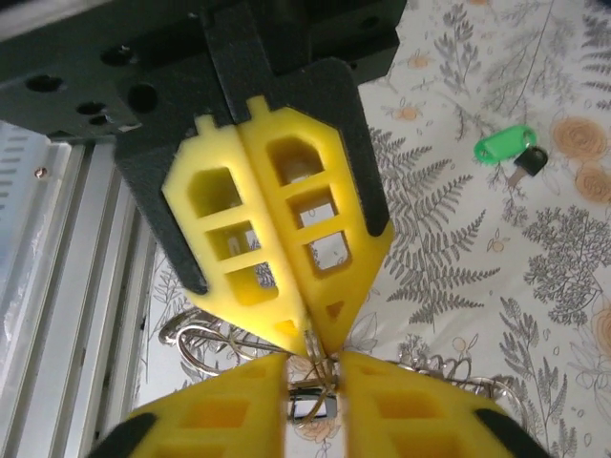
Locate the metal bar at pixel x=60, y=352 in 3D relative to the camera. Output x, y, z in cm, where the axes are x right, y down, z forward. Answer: [-16.4, 8.2, 24.5]
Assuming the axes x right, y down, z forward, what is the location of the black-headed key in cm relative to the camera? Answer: [16.5, -5.0, 27.3]
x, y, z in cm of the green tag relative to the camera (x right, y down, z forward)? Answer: [15.2, -6.5, 27.8]
